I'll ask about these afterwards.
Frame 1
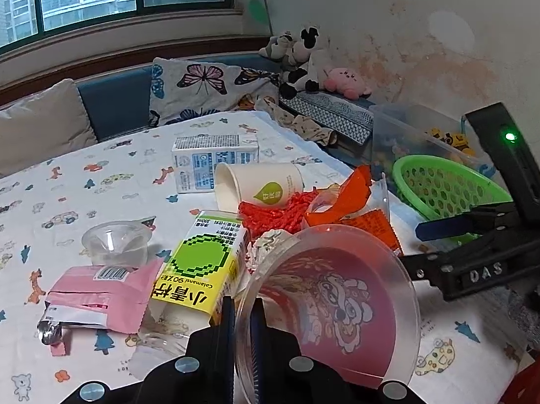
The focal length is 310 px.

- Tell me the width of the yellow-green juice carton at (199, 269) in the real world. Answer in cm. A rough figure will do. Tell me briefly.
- Just about 6 cm.
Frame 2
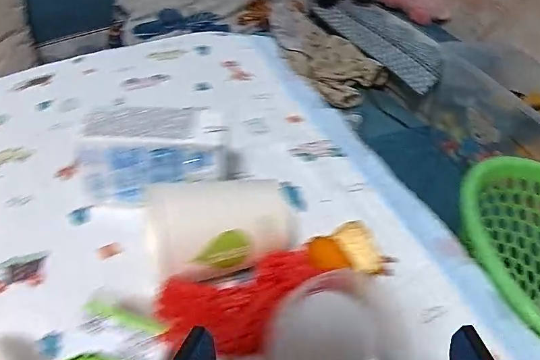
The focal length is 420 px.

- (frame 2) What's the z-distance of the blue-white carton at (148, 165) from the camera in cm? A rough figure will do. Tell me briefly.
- Close to 26 cm.
